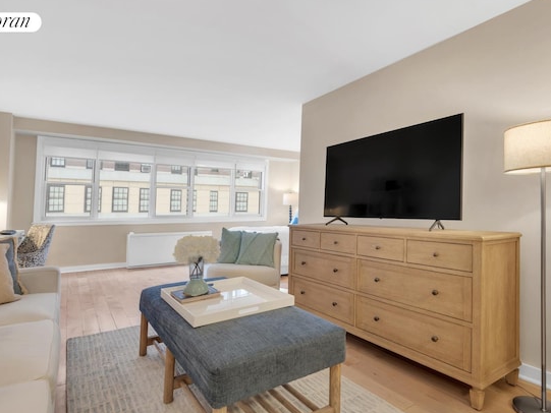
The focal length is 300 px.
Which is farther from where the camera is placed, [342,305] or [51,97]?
[51,97]

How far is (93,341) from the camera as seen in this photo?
2289mm

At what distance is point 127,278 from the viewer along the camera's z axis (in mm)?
4393

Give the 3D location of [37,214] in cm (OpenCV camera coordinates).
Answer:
(-379, 12, 448)

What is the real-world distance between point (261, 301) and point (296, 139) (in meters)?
4.51

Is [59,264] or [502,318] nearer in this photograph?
[502,318]

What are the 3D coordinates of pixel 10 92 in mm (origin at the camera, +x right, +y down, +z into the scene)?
(-3069, -1327, 3260)

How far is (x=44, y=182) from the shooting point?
15.0 ft

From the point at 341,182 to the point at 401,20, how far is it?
4.38 feet

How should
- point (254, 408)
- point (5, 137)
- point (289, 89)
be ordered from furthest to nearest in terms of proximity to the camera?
point (5, 137) > point (289, 89) > point (254, 408)

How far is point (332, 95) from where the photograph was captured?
3.38 m

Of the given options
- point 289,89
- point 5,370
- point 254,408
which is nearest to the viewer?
point 5,370

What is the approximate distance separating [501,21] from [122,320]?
3886 millimetres

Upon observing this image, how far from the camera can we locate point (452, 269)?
1.82m

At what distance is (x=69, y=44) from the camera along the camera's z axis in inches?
92.5

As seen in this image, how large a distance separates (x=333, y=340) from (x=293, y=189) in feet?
19.6

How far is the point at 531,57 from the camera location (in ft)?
6.70

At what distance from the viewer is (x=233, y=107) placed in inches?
154

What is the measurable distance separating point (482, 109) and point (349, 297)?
1.68m

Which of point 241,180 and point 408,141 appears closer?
point 408,141

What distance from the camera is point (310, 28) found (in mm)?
2231

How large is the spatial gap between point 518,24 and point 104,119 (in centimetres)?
477

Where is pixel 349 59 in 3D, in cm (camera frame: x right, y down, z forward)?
(65, -130, 269)
